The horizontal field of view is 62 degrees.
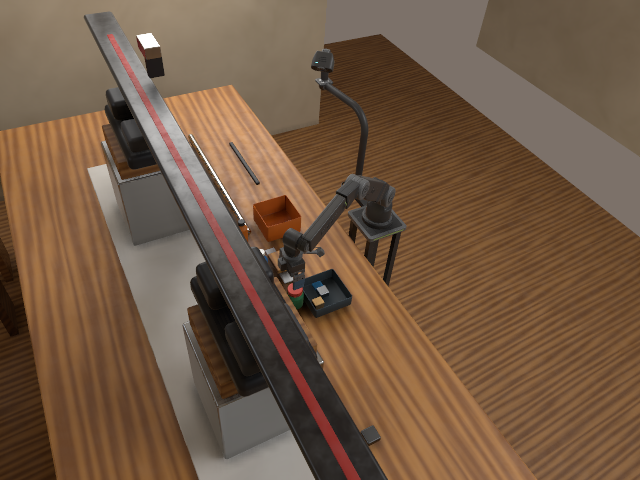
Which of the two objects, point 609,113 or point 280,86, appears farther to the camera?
point 609,113

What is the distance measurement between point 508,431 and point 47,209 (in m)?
2.391

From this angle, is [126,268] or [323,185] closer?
[126,268]

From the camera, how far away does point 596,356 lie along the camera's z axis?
2969 millimetres

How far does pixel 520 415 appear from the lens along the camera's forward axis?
2.692 metres

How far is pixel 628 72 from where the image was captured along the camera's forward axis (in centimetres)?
423.7

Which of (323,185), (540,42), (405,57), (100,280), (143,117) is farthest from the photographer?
(405,57)

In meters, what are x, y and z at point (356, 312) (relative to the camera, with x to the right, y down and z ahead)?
(0.141, 0.279, 2.071)

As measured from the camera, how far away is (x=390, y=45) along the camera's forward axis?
5.503m

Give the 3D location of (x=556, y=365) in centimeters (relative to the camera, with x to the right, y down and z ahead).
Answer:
(128.2, 68.0, 291.2)

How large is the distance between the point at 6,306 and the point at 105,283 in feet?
3.411

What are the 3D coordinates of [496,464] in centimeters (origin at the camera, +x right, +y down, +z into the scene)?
(55.4, 70.4, 168.6)

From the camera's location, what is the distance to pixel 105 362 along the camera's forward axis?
6.084 ft

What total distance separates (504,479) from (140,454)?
1.119m

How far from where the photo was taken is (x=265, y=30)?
3.639m

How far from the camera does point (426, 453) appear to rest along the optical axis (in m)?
1.697

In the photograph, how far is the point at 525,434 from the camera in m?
2.623

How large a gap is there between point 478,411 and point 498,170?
269.3 centimetres

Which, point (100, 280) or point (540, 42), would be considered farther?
point (540, 42)

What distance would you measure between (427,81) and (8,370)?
160.27 inches

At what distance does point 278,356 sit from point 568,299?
101.02 inches

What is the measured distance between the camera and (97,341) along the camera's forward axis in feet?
6.270

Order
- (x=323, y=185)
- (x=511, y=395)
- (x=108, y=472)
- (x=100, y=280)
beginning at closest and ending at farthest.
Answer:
(x=108, y=472) → (x=100, y=280) → (x=511, y=395) → (x=323, y=185)
